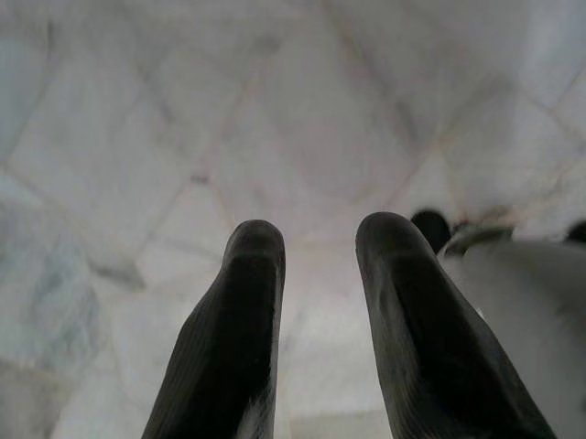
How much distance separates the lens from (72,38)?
678 mm

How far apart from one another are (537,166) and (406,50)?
0.282 metres

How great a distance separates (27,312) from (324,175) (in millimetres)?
649

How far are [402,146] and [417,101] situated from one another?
0.076 m

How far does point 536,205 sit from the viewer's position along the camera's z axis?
601 mm

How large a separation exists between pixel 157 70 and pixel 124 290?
41.3 cm

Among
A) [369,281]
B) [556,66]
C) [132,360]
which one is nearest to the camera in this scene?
[369,281]

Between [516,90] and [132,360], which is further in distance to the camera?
[132,360]

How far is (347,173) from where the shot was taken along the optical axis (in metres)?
0.630

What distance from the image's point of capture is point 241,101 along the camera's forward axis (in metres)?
0.637

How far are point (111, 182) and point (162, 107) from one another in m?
0.170

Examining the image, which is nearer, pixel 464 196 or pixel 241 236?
pixel 241 236

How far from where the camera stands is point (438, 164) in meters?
0.613

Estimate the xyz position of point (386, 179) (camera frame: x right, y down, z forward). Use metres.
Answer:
(0.151, -0.070, 0.624)

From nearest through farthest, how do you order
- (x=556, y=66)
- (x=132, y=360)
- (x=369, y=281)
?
(x=369, y=281)
(x=556, y=66)
(x=132, y=360)

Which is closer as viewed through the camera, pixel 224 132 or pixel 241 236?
pixel 241 236

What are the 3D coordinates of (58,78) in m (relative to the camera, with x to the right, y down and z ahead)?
(-0.442, -0.268, 0.690)

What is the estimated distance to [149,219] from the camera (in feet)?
2.263

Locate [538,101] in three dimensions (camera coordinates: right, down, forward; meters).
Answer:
(0.386, -0.191, 0.591)

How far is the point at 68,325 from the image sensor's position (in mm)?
743

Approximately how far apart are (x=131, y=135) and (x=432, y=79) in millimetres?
527

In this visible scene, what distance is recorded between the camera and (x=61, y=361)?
0.760 metres

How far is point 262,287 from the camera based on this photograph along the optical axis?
0.226 feet
